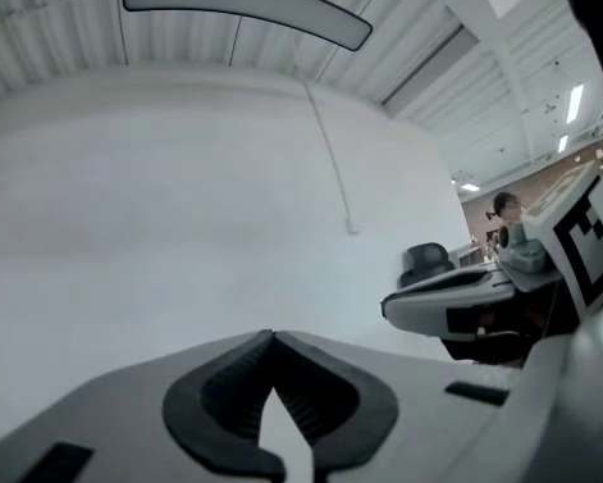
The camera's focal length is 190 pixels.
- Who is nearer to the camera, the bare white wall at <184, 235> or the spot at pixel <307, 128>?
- the bare white wall at <184, 235>
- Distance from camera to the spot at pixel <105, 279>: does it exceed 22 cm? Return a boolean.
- true
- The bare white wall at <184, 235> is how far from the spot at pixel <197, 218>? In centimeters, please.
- 9.1 cm
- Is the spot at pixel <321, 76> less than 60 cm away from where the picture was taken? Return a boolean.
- false
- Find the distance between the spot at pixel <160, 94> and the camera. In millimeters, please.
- 788 mm
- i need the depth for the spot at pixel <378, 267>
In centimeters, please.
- 113.3 cm
